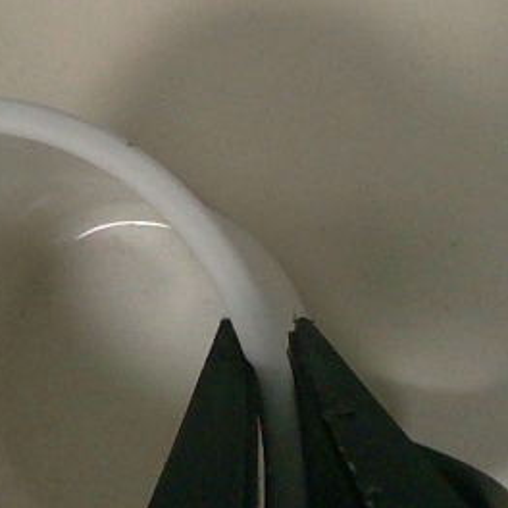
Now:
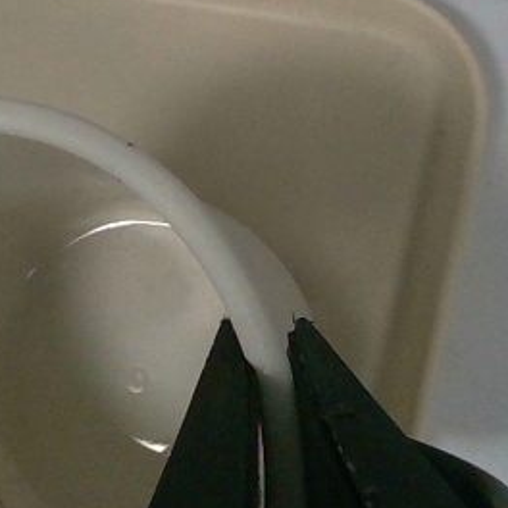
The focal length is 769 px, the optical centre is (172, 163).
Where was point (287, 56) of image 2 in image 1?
out of view
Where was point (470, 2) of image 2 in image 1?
out of view
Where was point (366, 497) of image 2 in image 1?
on the gripper
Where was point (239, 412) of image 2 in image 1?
on the gripper
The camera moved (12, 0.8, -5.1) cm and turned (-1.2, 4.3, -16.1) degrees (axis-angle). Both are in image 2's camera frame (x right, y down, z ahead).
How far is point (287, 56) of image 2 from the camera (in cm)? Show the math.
In image 1: out of view, so can't triangulate
Estimated depth ≈ 20.4 cm
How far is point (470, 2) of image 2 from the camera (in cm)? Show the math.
In image 1: out of view, so can't triangulate
Estimated depth ≈ 19.7 cm
